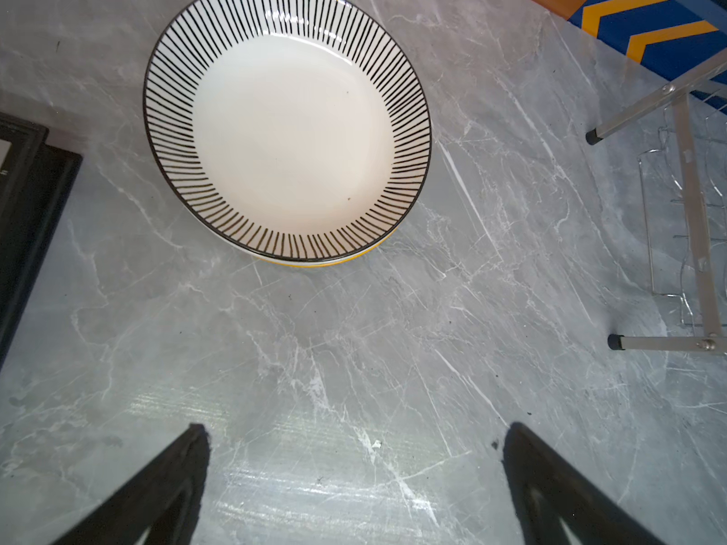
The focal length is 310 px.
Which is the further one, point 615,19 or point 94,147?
point 615,19

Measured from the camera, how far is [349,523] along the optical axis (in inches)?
9.66

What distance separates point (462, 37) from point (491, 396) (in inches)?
14.30

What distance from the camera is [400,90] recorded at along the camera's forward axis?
256 mm

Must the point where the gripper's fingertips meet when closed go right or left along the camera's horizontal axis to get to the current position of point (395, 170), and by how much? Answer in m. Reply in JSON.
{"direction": "right", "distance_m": 0.027}

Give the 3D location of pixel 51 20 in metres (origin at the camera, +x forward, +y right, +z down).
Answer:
(0.231, -0.244, -0.185)

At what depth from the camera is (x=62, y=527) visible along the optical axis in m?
0.198

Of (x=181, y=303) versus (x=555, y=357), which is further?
(x=555, y=357)

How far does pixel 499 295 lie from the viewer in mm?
311

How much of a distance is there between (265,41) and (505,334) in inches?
12.94

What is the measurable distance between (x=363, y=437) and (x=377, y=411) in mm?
23

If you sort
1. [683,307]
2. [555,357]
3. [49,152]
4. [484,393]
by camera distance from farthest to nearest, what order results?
[683,307]
[555,357]
[484,393]
[49,152]

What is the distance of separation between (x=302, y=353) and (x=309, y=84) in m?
0.219

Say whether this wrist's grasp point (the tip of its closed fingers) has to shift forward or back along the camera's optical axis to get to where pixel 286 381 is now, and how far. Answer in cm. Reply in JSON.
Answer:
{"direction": "forward", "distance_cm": 14.9}

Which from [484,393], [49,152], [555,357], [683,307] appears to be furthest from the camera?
[683,307]

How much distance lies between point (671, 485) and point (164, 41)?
23.86 inches

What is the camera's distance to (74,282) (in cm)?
21.5

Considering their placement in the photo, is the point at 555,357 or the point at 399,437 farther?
the point at 555,357

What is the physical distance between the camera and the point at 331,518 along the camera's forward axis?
242 mm

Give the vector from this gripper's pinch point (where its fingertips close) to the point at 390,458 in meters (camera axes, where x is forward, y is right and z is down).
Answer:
(0.164, 0.024, 0.098)

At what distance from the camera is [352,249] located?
21.8cm

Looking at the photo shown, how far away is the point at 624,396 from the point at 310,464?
0.342 meters

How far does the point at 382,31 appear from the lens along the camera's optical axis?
0.812ft

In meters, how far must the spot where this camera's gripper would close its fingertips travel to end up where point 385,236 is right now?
0.148

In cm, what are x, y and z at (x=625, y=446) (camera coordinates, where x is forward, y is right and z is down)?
(33.0, 27.9, 17.3)

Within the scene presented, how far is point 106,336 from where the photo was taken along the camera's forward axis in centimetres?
21.6

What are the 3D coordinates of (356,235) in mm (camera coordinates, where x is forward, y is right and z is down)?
(230, -6, -26)
